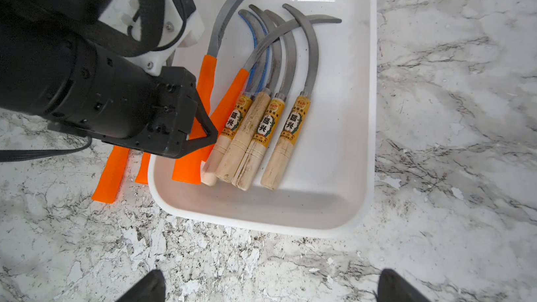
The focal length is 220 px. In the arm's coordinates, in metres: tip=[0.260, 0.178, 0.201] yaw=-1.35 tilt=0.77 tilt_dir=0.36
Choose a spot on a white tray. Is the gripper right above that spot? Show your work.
White tray: at (341, 200)
Where the gripper would land: (287, 249)
Error right in the picture ≈ 0.069 m
Error up in the picture ≈ 0.055 m
Picture right, in the arm's axes = (cos(yaw), sin(yaw)) = (cos(-1.35), sin(-1.35)) = (0.219, -0.976)
Picture up, in the arm's axes = (-sin(yaw), cos(yaw)) = (0.976, 0.219)
Move = error right × picture right + error up × picture up = 0.069 × (0.219, -0.976) + 0.055 × (0.976, 0.219) = (0.069, -0.055) m
Target = tip + move = (0.260, 0.178) + (0.069, -0.055) = (0.329, 0.123) m
Distance to move = √(0.069² + (-0.055)²) = 0.088 m
Lined up (within 0.02 m)? 0.088 ≥ 0.02, so no
